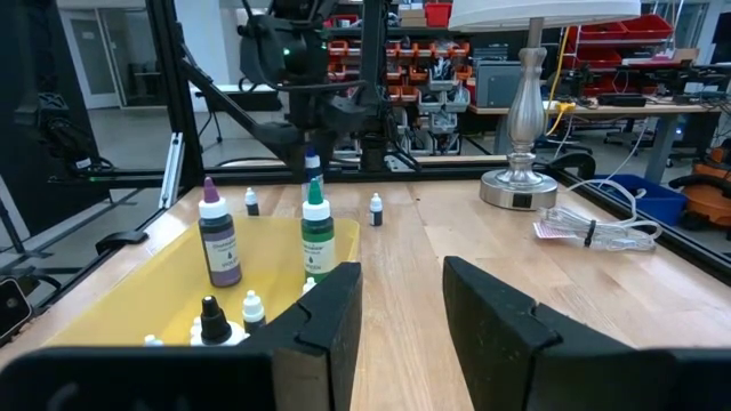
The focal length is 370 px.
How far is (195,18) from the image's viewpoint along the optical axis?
439.5 cm

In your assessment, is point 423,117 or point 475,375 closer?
point 475,375

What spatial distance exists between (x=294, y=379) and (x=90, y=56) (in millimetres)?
5970

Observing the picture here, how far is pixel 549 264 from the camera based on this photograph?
0.44 m

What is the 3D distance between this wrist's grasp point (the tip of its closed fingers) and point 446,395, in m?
0.21

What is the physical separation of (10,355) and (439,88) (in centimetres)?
212.5

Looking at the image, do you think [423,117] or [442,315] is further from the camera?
[423,117]

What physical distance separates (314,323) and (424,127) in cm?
230.1

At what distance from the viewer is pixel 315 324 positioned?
0.213ft

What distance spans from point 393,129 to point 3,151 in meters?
2.68

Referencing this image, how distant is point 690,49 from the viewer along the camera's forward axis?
323.8cm

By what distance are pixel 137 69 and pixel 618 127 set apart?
5.80 meters

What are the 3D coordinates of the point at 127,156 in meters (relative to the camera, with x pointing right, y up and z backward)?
(-2.069, 0.430, -3.150)

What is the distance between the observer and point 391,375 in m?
0.29

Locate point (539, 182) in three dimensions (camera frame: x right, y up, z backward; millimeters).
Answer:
(283, 41, -606)

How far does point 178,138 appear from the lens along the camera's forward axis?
2.228ft

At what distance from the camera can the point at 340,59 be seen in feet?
7.59

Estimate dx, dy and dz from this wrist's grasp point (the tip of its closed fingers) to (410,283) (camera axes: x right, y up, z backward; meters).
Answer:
(0.037, -0.067, -0.300)

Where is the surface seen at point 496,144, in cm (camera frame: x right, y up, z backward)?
(84.1, 40.9, -241.1)

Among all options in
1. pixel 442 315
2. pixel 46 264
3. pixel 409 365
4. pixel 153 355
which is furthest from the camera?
pixel 46 264

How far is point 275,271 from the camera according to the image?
17.02 inches

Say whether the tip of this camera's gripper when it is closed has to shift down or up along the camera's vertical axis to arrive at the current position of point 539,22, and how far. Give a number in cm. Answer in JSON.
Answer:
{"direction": "up", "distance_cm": 28.4}

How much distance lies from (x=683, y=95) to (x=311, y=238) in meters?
3.58

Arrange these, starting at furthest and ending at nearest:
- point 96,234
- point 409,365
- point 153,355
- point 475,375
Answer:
point 96,234 → point 409,365 → point 475,375 → point 153,355

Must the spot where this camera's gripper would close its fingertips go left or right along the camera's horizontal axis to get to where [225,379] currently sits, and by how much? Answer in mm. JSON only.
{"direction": "left", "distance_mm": 24}

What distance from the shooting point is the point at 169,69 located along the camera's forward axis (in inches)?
25.41

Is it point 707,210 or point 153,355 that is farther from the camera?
point 707,210
